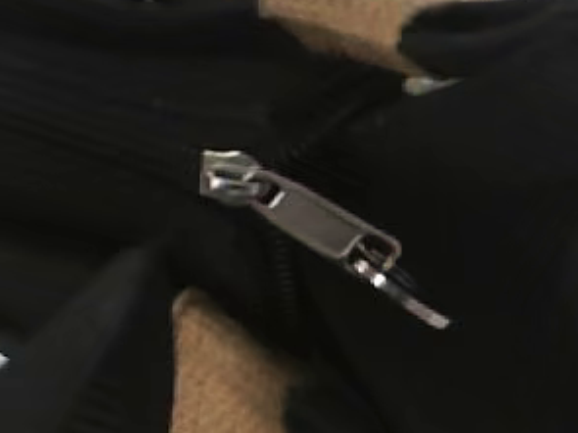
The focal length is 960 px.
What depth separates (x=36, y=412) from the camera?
85mm

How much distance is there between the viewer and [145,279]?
0.360ft

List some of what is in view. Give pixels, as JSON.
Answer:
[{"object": "untouched zipper", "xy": [314, 224]}]

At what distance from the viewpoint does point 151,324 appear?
0.112 metres

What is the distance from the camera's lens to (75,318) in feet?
0.331

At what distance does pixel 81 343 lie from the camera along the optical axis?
0.314 ft

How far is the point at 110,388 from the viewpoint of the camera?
99mm

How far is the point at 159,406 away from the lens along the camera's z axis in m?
0.119
